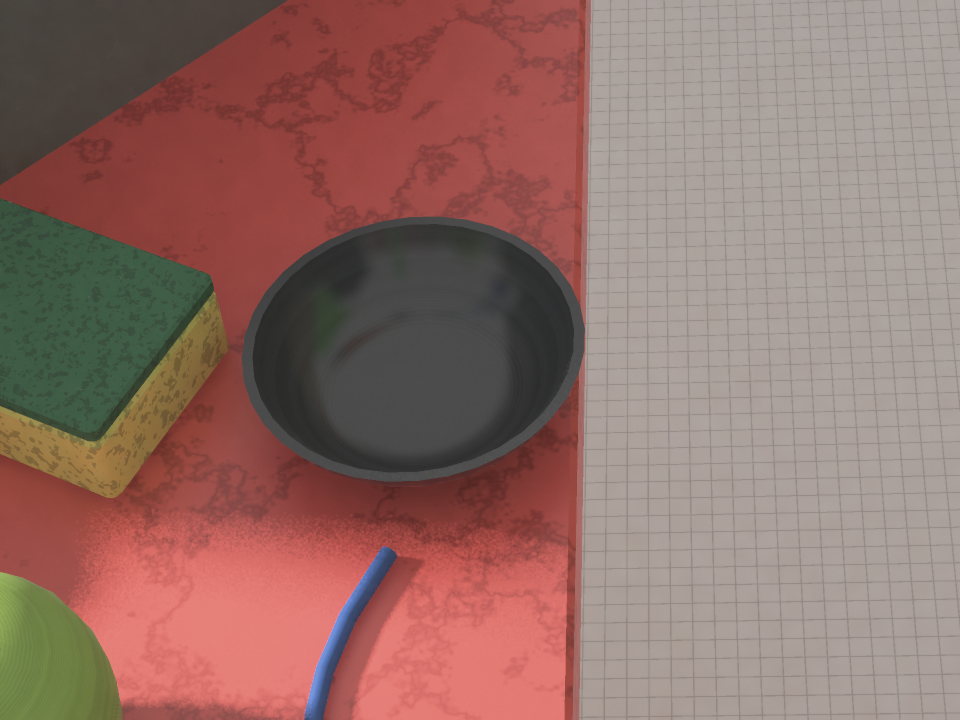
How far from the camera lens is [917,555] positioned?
5.130 ft

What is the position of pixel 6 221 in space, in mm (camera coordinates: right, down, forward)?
(-137, -40, 728)

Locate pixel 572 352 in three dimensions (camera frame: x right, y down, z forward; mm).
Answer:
(25, -2, 688)

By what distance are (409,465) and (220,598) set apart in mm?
64

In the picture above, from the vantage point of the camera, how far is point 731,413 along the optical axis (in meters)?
1.65

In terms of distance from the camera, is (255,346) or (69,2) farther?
(69,2)

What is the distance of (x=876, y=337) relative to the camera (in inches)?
66.03

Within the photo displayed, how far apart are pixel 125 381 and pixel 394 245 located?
0.09 meters

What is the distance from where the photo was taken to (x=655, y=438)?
1.64 m

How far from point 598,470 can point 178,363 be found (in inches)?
36.92

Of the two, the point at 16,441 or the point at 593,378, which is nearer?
the point at 16,441

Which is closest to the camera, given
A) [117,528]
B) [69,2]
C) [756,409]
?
[117,528]

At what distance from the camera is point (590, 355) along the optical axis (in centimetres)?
168.9

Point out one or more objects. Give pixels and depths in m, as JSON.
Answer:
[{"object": "bowl", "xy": [413, 350], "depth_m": 0.721}]

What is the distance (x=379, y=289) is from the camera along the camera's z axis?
0.73m

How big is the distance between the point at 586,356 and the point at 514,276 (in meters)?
0.97

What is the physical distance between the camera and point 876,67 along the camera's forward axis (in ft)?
6.03

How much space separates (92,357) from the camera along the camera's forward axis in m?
0.69
